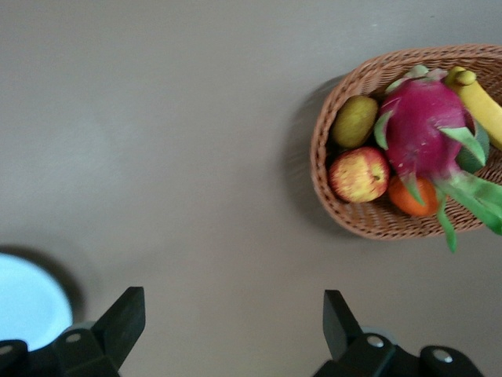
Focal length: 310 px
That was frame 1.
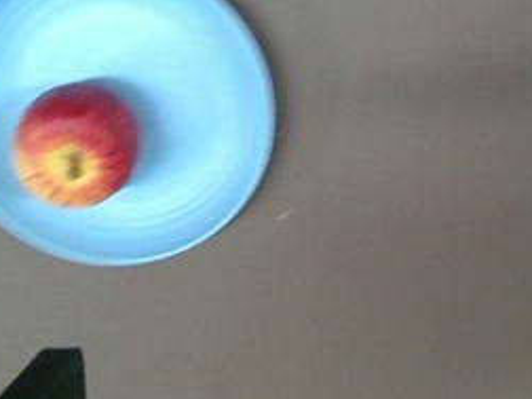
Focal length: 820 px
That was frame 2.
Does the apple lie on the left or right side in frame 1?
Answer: right
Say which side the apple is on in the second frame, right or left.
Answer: left
